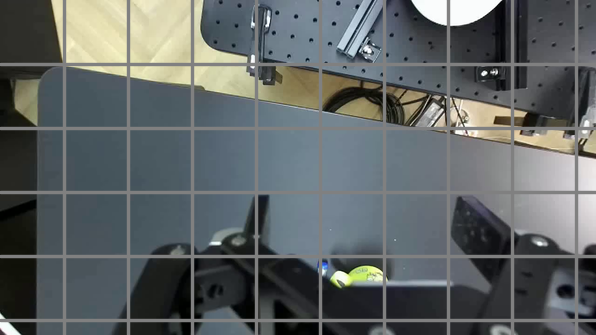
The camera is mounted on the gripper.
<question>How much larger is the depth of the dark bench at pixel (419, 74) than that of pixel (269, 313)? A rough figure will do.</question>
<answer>442 mm</answer>
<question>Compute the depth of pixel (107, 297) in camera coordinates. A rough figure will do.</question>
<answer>705 mm</answer>
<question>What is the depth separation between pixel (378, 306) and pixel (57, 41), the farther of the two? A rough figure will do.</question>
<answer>1355 mm</answer>
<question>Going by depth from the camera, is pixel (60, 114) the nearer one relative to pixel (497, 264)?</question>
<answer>No</answer>
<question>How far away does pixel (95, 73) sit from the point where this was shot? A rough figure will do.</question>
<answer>608 mm</answer>
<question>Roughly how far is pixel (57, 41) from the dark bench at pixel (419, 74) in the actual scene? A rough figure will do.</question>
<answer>1557 mm</answer>
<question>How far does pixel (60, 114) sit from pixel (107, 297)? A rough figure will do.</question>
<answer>375 mm</answer>
